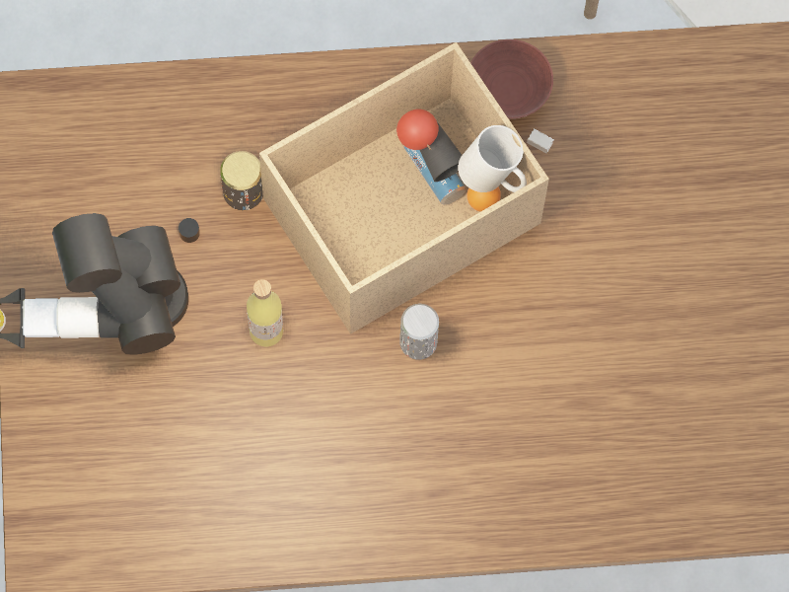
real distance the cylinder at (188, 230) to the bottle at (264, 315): 0.28 m
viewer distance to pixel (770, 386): 4.80 m
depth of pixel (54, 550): 4.69 m
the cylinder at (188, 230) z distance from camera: 4.85 m
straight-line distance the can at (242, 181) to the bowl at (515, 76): 0.56 m
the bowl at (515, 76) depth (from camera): 4.98 m
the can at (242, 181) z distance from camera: 4.80 m
